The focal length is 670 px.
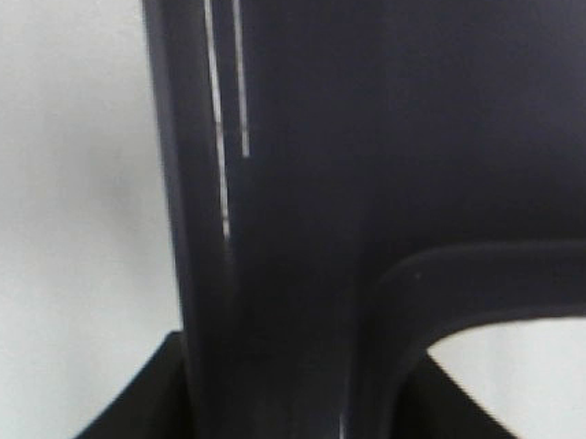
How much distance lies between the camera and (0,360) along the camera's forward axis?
0.538ft

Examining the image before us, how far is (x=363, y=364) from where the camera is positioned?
12.9 centimetres

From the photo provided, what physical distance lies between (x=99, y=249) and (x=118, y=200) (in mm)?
13

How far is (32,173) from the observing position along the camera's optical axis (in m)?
0.145

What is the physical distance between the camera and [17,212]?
14.9 centimetres

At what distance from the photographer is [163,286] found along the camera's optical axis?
0.523 feet

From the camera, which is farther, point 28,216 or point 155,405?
point 28,216

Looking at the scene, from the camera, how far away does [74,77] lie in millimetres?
137

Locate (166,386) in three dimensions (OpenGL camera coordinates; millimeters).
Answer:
(-18, -24, -96)

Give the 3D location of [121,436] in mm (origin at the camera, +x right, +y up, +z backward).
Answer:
(-21, -27, -84)

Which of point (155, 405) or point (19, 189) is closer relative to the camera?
point (155, 405)

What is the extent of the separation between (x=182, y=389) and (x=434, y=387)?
0.118 feet

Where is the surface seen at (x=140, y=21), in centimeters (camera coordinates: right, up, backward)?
(-3.0, 3.9, -13.3)

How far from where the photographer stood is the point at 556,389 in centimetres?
17.9

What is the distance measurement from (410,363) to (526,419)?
9.4cm

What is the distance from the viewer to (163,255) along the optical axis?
0.156 meters

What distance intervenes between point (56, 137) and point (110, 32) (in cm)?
2.6

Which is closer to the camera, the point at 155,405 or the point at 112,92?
the point at 155,405

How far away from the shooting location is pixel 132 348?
166mm

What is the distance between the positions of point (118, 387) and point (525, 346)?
0.102 m

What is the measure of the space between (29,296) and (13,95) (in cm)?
4.8
